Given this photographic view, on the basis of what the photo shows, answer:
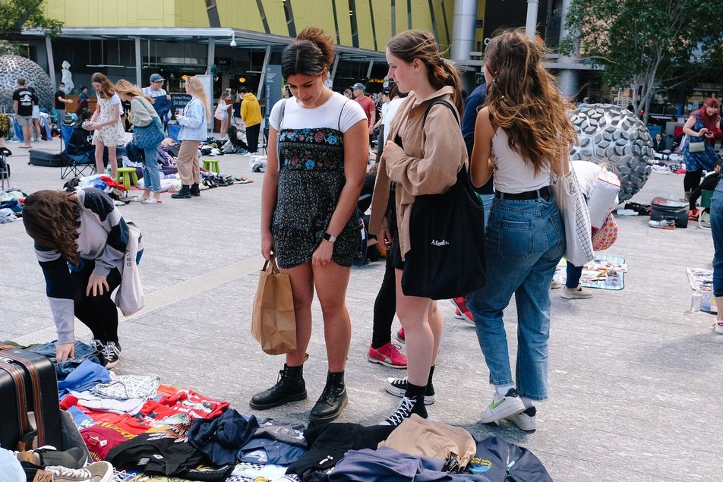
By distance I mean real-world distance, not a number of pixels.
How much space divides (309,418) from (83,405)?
3.84 ft

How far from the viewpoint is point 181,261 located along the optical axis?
7.08 m

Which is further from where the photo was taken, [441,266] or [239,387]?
[239,387]

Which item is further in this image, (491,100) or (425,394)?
(425,394)

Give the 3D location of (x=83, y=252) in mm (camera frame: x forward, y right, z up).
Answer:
(4124, -1618, -66)

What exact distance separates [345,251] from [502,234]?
0.78 m

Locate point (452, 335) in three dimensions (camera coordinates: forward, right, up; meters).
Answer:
(5.25, 0.67, -0.70)

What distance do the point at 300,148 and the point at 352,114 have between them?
1.01ft

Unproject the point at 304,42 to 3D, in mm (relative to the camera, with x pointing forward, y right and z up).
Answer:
(3390, -276, 958)

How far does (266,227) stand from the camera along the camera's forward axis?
372 cm

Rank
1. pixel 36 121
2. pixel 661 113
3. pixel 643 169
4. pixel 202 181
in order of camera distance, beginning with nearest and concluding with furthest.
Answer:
pixel 643 169, pixel 202 181, pixel 36 121, pixel 661 113

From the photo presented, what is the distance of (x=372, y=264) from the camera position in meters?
7.40

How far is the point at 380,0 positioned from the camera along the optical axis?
36874mm

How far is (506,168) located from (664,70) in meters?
24.9

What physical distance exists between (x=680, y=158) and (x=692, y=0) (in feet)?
16.9

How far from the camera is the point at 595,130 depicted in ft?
31.3

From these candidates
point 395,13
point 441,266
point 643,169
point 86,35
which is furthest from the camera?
point 395,13

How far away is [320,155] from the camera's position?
11.5ft

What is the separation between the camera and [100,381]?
12.9 ft

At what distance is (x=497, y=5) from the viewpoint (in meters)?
40.4

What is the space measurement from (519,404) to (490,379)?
0.19 m

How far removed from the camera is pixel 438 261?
328 centimetres
